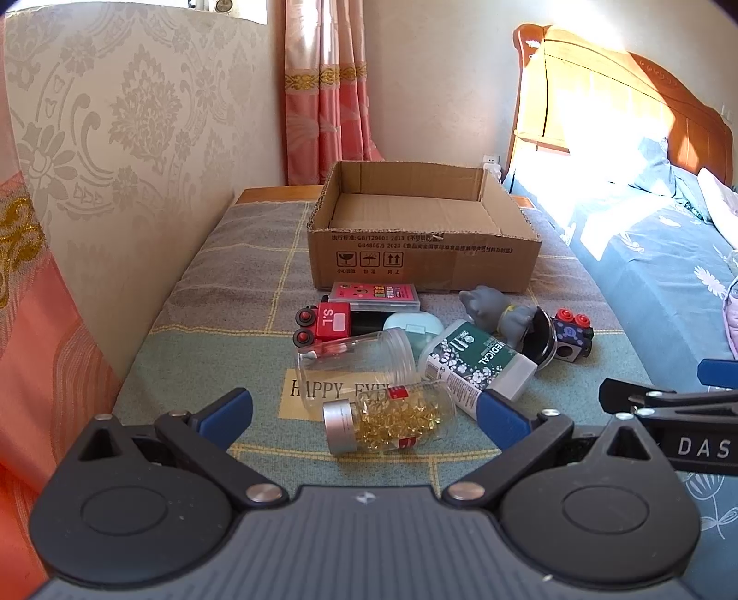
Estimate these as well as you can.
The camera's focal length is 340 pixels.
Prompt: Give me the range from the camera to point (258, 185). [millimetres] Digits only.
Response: 764

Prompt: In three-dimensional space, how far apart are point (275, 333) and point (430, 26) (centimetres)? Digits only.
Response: 149.5

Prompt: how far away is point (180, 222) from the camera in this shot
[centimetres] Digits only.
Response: 41.0

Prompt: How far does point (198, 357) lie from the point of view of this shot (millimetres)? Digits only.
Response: 312

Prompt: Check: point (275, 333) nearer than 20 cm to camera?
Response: no

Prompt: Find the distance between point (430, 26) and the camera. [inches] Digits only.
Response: 42.7

